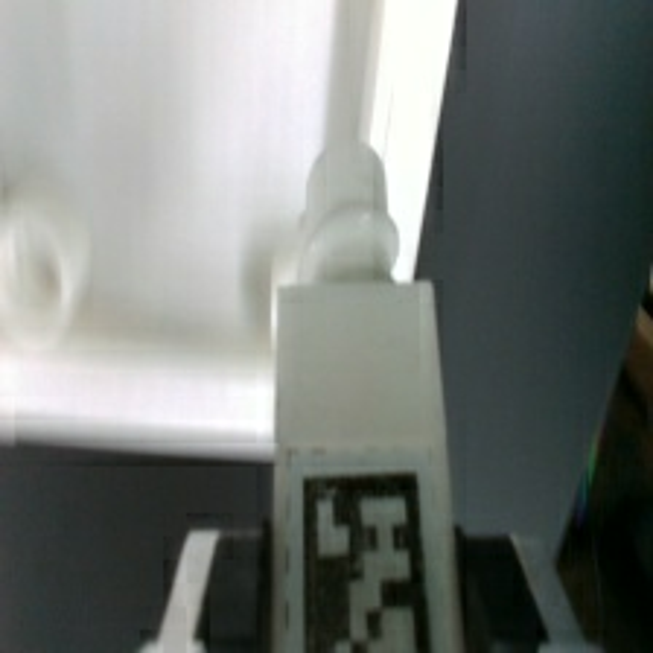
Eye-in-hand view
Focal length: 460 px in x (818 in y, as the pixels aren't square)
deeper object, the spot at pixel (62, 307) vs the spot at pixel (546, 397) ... The spot at pixel (546, 397)
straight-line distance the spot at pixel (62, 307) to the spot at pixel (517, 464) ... 24.6 centimetres
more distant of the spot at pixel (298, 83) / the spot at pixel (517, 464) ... The spot at pixel (517, 464)
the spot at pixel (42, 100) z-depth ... 19.0 centimetres
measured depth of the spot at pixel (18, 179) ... 19.7 centimetres
